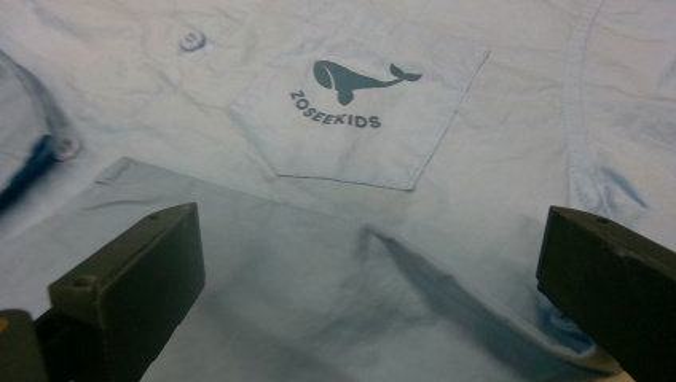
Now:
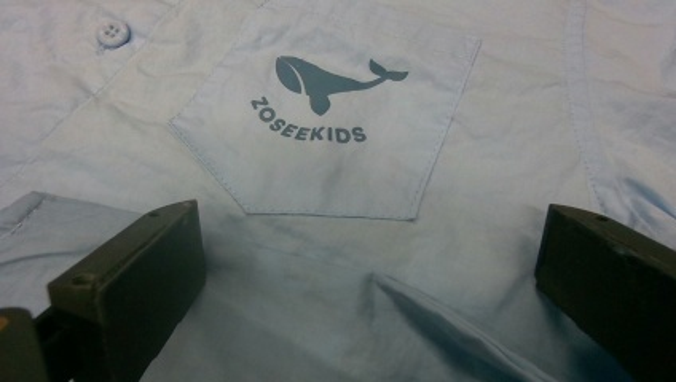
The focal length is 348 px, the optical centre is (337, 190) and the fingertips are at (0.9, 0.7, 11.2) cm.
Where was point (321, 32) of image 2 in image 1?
[352, 42]
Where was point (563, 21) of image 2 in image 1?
[568, 36]
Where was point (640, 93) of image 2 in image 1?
[631, 96]
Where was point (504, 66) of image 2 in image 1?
[507, 71]
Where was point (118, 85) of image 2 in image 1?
[191, 78]
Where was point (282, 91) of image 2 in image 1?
[316, 86]
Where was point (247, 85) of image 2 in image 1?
[289, 81]
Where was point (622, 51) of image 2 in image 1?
[621, 62]
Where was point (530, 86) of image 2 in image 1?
[528, 88]
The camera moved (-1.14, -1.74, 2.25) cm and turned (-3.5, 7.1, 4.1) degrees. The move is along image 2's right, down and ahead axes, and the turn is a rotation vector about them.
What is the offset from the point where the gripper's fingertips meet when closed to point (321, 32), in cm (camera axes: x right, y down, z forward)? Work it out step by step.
Same point in image 1: (352, 42)
Lens distortion: small
Corrected for the turn = (352, 42) rotated by (3.5, -7.1, -4.1) degrees = (297, 16)
Parallax in x = 297 - 321 = -24 px
Pixels from centre = 297 - 337 = -40 px
Depth = (focal length * move right - pixels from centre * move ahead) / parallax = (348 * (-1.14) - (-40) * 2.25) / (-24) = (-396.72 - (-90)) / (-24) = -306.72 / (-24) = 12.8 cm
Right of the camera = (x - centre x) * depth / focal length = (321 - 337) * 12.8 / 348 = -0.6 cm
Down from the camera = (y - centre y) * depth / focal length = (32 - 190) * 12.8 / 348 = -5.8 cm
Offset = (right, down, depth) - fingertips = (-0.6, -5.8, 12.8) - (0.9, 0.7, 11.2) = (-1.5, -6.5, 1.6) cm
Between the fingers? no
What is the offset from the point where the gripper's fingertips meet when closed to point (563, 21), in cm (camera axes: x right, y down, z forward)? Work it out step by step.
Same point in image 1: (568, 36)
Lens distortion: small
Corrected for the turn = (568, 36) rotated by (3.5, -7.1, -4.1) degrees = (504, 7)
Parallax in x = 504 - 563 = -59 px
Pixels from centre = 504 - 337 = 167 px
Depth = (focal length * move right - pixels from centre * move ahead) / parallax = (348 * (-1.14) - 167 * 2.25) / (-59) = (-396.72 - 375.75) / (-59) = -772.47 / (-59) = 13.1 cm
Right of the camera: about 8.6 cm
Down from the camera: about -6.5 cm
Offset = (right, down, depth) - fingertips = (8.6, -6.5, 13.1) - (0.9, 0.7, 11.2) = (7.7, -7.2, 1.9) cm
Between the fingers? no
